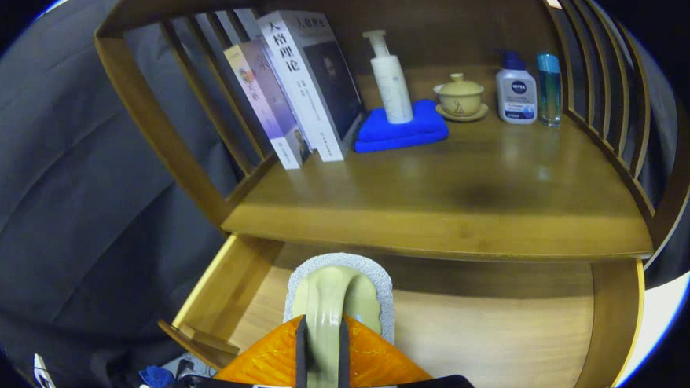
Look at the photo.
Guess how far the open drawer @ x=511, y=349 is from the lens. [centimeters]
18.9
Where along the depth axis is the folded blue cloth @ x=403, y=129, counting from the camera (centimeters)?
34.7
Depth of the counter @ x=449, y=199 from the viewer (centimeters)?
24.8
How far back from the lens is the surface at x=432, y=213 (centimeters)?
23.9
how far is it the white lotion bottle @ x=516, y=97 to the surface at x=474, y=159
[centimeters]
15.1
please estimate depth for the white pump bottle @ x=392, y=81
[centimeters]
34.1
